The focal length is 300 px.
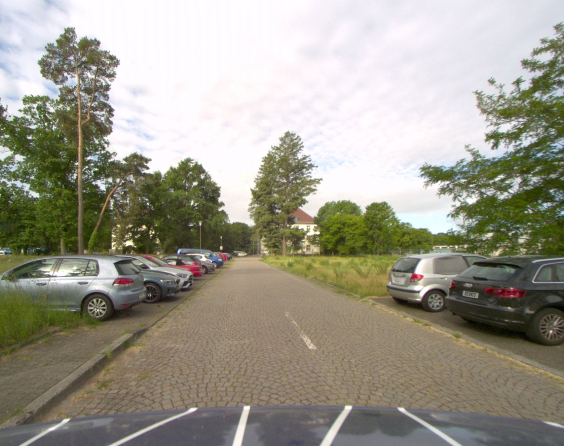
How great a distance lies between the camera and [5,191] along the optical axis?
197 feet

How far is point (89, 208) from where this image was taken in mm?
53462

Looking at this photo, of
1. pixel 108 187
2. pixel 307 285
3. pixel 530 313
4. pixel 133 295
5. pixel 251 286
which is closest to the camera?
pixel 530 313

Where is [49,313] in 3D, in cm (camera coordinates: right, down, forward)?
(-457, 175, 523)

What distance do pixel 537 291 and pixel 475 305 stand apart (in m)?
0.90

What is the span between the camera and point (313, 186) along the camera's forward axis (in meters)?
68.5

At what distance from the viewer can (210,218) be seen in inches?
3067

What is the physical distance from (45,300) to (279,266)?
28.8 meters

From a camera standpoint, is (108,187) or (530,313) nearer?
(530,313)

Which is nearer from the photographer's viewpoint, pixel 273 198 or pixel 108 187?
pixel 108 187

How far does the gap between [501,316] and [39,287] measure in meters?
8.77

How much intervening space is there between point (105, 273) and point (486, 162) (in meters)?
14.8

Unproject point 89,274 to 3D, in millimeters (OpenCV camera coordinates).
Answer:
(-4359, 1152, 6225)

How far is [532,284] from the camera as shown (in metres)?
5.35

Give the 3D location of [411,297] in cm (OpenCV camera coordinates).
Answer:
(322, 192, 791)

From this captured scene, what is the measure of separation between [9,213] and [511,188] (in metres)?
82.1

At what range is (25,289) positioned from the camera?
572 centimetres

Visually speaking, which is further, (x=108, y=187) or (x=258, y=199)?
(x=258, y=199)

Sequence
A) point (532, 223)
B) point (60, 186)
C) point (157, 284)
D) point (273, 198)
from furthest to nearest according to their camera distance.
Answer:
point (273, 198) → point (60, 186) → point (532, 223) → point (157, 284)

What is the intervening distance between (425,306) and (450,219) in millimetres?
3865

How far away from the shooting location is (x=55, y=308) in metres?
5.68

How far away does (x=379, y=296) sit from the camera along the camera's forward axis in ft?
35.3

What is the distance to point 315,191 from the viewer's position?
241ft
